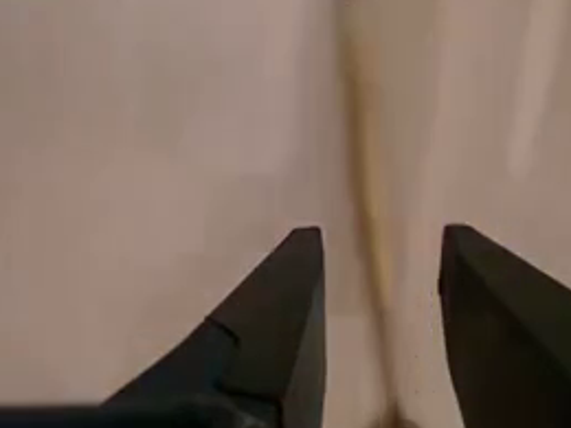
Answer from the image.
### how far is the spot at pixel 157,209 from the spot at pixel 38,170 in real life
Report lengths in centimetres. Round it.
4 cm

### I want to know how far the tan wooden fork at 372,235 is from the spot at pixel 304,42. Report lengths in centimetres. Round it.
7 cm

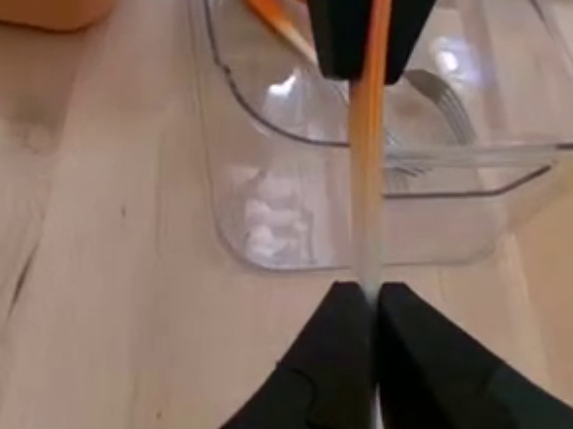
### how far is the spot at pixel 38,292 from the spot at pixel 280,250 in real life
Report lengths in centimetres. Round it.
11 cm

### I want to know how far the spot at pixel 566,191 is from the spot at pixel 256,207. Report lengths in centimetres. Round it.
18 cm

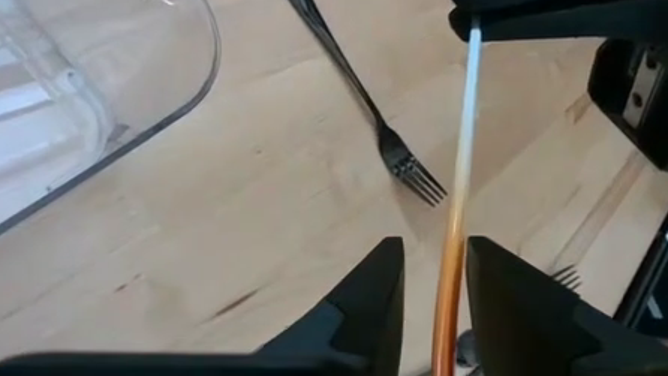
### how far is the dark fork at 357,89 from the spot at pixel 608,162 in real life
Report lengths in centimetres. Round it.
33 cm

### I want to know how far the spot at pixel 51,84 is from the spot at pixel 249,270. Report lengths in centimetres. Round it.
13 cm

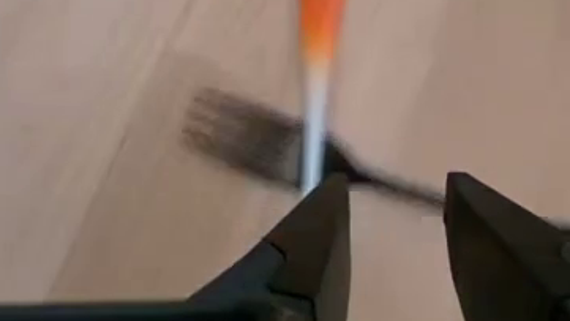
### how far is the dark fork at 255,135 from the orange-handled utensil at 319,26 in real life
Report lengths in centimetres. Round it.
5 cm

### I want to know how far the spot at pixel 3,16 is from the spot at pixel 198,84. Report lengths in centimetres. Round it.
7 cm

